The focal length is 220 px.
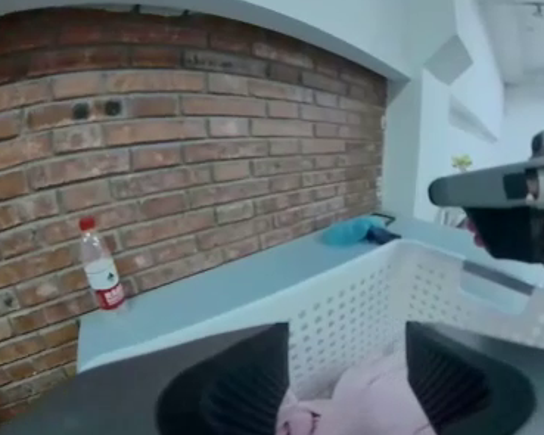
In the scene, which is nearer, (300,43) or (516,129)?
(300,43)

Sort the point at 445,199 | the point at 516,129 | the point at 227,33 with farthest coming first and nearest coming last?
1. the point at 516,129
2. the point at 227,33
3. the point at 445,199

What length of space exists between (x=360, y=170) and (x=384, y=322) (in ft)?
2.639

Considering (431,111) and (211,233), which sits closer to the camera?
(211,233)

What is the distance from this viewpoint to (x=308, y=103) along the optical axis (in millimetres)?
719

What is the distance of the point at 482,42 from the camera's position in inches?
55.59

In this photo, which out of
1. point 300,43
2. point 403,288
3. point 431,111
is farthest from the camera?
point 431,111

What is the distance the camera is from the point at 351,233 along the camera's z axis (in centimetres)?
73.2

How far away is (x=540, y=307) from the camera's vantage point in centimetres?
10.2

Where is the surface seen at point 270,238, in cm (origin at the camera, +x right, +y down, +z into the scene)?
(-0.6, 6.9, 76.2)

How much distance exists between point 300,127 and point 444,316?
2.262ft

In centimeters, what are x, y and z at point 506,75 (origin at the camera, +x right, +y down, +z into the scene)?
(450.9, -308.7, 239.3)

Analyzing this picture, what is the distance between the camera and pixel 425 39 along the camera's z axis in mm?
667

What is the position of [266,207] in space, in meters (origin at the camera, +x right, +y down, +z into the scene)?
(-0.019, -0.033, 0.728)

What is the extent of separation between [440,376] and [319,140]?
0.809 m

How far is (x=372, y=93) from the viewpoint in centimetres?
87.0

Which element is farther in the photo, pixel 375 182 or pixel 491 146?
pixel 491 146

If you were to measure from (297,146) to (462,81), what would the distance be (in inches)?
64.04

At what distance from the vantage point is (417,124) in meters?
0.820

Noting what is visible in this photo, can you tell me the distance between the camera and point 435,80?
2.654 feet

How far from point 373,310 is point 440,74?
4.096 feet

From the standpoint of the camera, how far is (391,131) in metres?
0.951

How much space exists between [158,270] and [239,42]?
64.4cm
